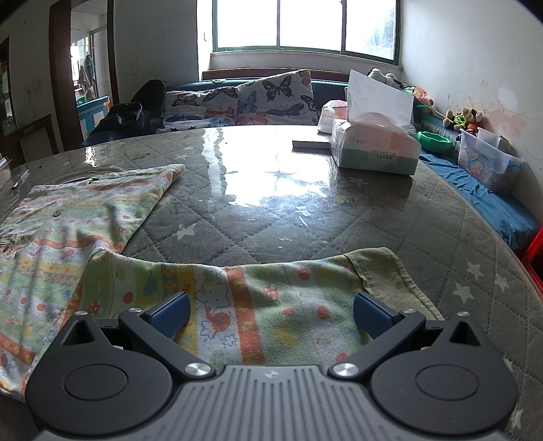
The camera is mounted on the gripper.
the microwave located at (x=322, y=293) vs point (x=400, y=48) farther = Not in frame
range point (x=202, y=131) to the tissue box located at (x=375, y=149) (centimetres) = 37.0
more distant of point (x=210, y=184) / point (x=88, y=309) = point (x=210, y=184)
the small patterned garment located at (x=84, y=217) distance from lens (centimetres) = 24.5
